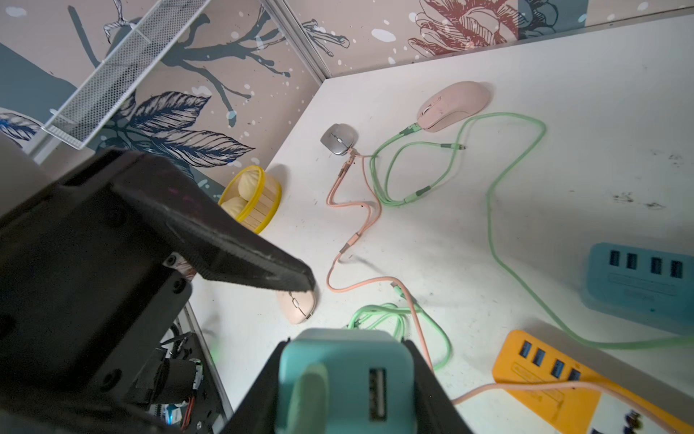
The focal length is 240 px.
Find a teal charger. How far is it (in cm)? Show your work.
Pixel: (345, 391)
Endpoints: (278, 381), (414, 381)
Size in pixels = 414 − 278 = 136 px
Actual size ≈ 3.9 cm
Depth = focal length × actual size / size in pixels = 240 × 3.9 / 136 = 6.9 cm
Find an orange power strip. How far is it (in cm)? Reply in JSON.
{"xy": [577, 410], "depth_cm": 17.7}
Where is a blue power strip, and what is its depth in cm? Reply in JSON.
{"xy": [627, 270], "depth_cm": 19.4}
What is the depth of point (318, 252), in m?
0.437
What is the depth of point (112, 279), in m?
0.098
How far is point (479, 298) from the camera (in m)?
0.269
